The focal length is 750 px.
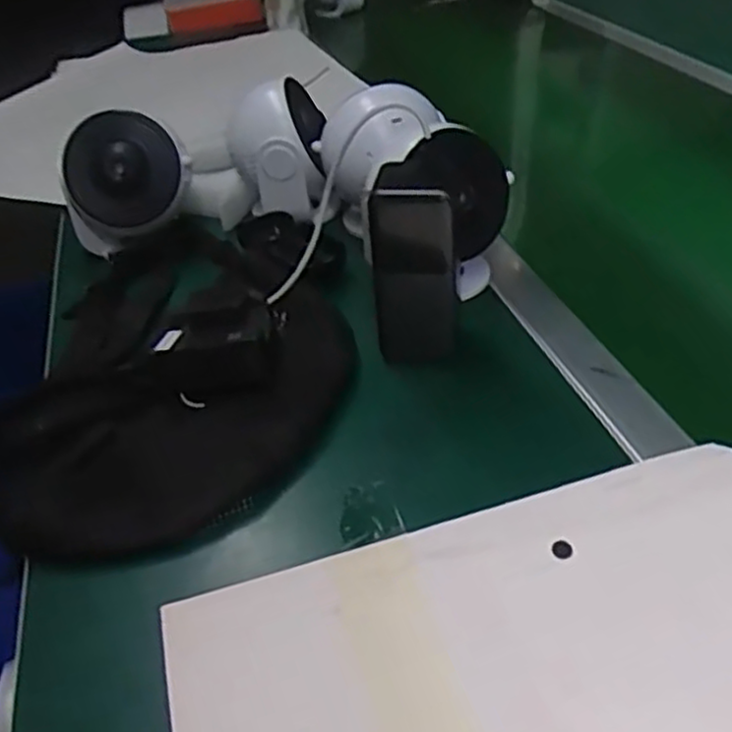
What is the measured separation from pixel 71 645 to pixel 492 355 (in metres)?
0.329

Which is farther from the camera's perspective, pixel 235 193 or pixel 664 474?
pixel 235 193

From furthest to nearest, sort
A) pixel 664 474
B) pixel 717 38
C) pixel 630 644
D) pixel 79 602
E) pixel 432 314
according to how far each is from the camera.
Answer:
pixel 717 38 > pixel 432 314 > pixel 664 474 > pixel 79 602 > pixel 630 644

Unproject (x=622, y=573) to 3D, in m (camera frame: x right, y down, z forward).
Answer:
(0.128, 0.104, 0.377)

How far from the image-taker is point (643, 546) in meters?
0.387

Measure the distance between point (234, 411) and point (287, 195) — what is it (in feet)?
0.867

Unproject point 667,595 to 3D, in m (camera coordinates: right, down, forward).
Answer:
(0.146, 0.112, 0.365)

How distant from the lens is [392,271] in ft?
1.583

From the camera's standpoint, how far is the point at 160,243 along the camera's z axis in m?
0.676

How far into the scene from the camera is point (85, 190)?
0.651 meters

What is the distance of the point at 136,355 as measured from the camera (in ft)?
1.694

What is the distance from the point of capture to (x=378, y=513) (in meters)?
0.428

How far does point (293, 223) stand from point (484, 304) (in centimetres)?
20.2

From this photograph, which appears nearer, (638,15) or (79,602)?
(79,602)

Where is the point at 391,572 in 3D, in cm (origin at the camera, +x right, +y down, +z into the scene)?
(1.3, 10.8, 39.4)

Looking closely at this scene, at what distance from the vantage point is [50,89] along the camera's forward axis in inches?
48.64

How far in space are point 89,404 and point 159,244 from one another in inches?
8.71

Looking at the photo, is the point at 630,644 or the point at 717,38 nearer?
the point at 630,644

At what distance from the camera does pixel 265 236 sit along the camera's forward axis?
27.04 inches

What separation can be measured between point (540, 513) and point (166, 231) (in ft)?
1.437

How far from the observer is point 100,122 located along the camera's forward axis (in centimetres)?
65.8

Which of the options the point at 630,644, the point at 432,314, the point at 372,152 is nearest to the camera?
the point at 630,644

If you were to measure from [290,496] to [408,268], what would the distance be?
16.2 centimetres
